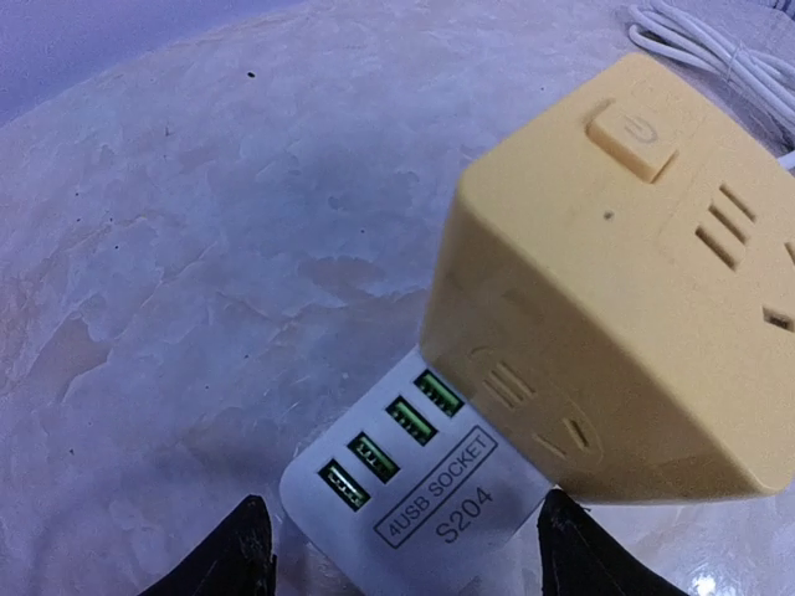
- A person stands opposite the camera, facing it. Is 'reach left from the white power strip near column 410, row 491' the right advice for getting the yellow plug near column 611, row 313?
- Yes
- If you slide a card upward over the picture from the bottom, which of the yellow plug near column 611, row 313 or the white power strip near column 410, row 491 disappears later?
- The yellow plug
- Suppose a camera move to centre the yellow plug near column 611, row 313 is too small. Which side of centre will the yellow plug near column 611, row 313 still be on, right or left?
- Right
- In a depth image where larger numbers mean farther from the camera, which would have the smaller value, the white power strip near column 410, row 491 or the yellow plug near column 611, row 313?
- The yellow plug
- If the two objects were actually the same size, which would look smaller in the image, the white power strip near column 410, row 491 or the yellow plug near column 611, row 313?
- The white power strip
